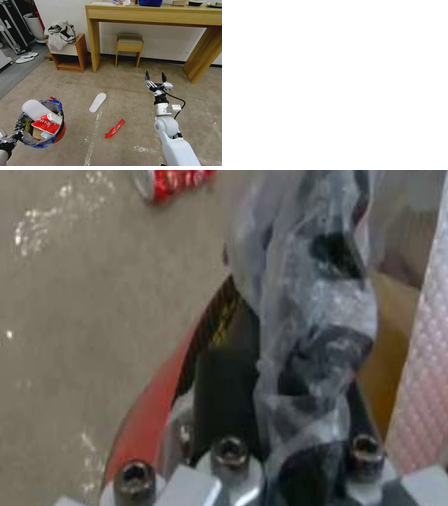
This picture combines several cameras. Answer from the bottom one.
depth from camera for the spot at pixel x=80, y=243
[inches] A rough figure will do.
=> The depth of the spot at pixel x=80, y=243 is 23 in.
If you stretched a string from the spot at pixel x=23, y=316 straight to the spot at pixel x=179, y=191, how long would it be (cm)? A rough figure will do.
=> The real-world distance between the spot at pixel x=23, y=316 and the spot at pixel x=179, y=191 is approximately 26 cm.
